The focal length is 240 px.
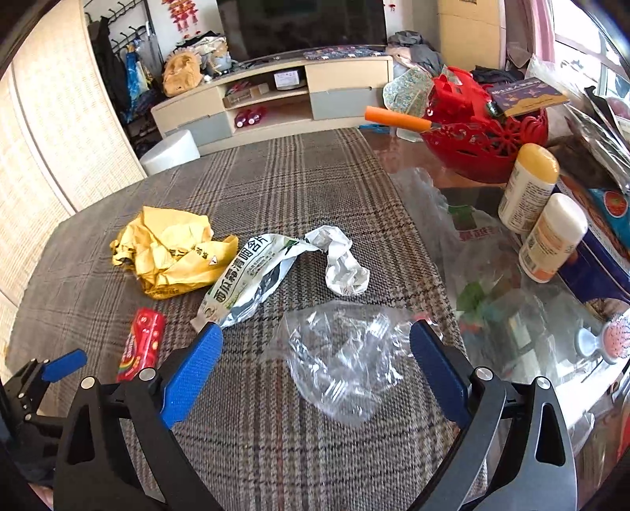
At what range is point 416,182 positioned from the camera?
39.1cm

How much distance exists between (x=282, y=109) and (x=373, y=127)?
626 millimetres

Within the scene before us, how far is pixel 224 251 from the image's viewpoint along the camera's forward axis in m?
0.22

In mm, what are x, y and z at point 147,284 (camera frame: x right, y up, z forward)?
(-157, -24, 187)

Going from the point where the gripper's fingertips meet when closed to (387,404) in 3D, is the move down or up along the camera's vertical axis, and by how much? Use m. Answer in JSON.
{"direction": "down", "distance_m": 0.062}

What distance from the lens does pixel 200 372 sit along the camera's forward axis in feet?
0.28

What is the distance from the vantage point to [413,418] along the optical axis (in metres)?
0.13

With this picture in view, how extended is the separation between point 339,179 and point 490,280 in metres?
0.25

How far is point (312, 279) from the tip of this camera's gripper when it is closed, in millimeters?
85

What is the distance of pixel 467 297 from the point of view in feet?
0.85

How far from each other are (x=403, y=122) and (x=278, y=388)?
326 millimetres

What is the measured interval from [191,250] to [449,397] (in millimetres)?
203

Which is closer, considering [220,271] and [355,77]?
[220,271]

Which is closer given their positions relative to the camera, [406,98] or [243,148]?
[243,148]

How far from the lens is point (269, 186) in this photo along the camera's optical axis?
0.31 meters

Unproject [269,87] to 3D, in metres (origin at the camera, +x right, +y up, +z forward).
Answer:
(-0.286, 1.093, 1.241)

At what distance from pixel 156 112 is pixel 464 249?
170.6 cm

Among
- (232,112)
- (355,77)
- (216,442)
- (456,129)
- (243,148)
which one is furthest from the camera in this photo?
(232,112)

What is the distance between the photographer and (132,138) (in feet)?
4.73

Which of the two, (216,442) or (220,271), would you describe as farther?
(220,271)

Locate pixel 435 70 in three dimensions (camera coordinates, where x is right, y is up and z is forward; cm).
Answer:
(76.2, 118.7, 103.2)

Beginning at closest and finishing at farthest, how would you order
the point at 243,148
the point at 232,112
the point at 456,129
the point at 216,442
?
the point at 216,442
the point at 456,129
the point at 243,148
the point at 232,112

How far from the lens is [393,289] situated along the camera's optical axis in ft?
0.63

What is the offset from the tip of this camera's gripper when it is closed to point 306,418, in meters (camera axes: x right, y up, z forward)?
(-0.007, -0.073, 0.010)

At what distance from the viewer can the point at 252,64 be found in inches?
47.43

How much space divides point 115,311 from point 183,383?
0.804 feet

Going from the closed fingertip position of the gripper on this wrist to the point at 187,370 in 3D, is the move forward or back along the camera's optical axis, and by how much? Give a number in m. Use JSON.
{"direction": "back", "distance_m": 0.054}
